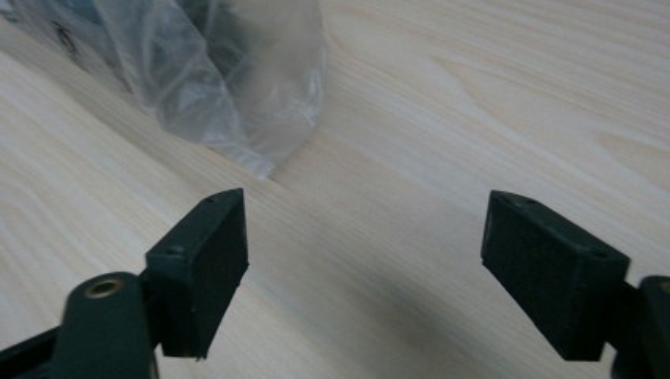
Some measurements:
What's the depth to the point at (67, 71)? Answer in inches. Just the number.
8.5

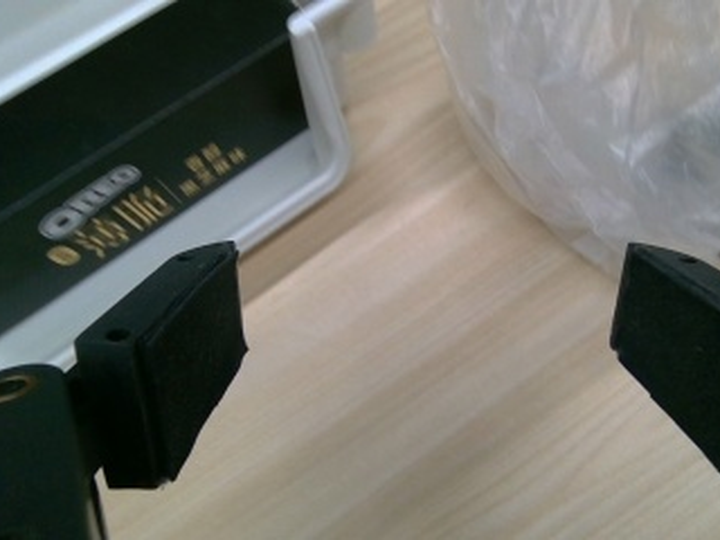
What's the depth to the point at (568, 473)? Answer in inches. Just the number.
6.5

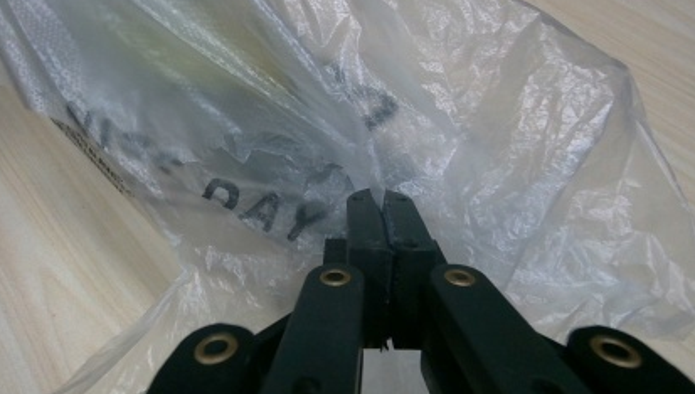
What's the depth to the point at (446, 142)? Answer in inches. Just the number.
8.0

